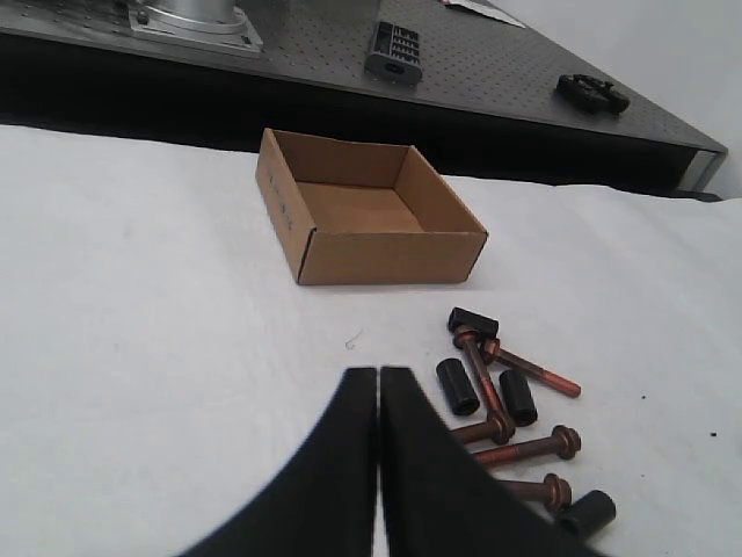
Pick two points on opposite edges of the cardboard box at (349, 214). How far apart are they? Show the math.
Physical size ≈ 17.5 cm
Endpoints: (265, 204), (486, 232)
Size in pixels = √((486 − 265)² + (232 − 204)²) = 223 px
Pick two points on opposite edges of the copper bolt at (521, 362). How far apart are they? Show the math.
Physical size ≈ 7.1 cm
Endpoints: (481, 347), (579, 385)
Size in pixels = √((579 − 481)² + (385 − 347)²) = 105 px
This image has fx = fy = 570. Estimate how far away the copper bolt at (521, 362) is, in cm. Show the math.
Depth = focal length × physical size ÷ size in pixels = 570 × 7.1 ÷ 105 = 38.5 cm
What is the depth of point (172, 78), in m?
0.534
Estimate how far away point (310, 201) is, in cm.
49.6
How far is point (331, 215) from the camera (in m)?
0.487
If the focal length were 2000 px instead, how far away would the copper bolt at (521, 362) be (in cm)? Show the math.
Depth = focal length × physical size ÷ size in pixels = 2000 × 7.1 ÷ 105 = 135.2 cm
